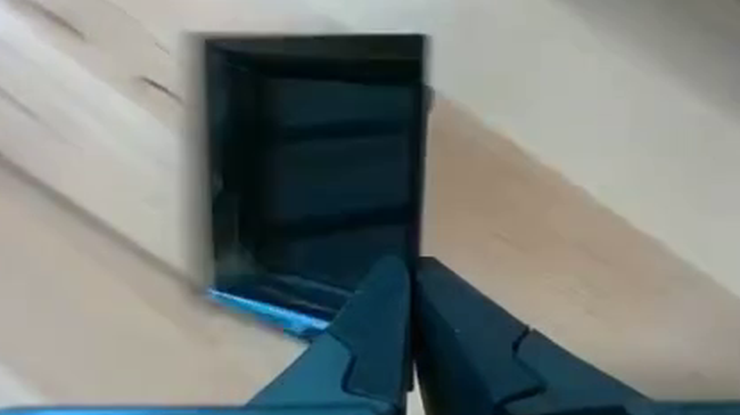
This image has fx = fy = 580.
Between the point at (x=305, y=341) and the point at (x=735, y=177), the more distant from the lens is the point at (x=305, y=341).
The camera depth at the point at (x=246, y=289) is fourteen centimetres.
In the real scene, the square glossy black mini plate at (x=316, y=164) and the point at (x=389, y=196) are separated by two centimetres, point to point.
The depth of the square glossy black mini plate at (x=316, y=164) is fourteen centimetres.
Taking depth into account, the point at (x=735, y=177) and the point at (x=246, y=289) are eleven centimetres apart.
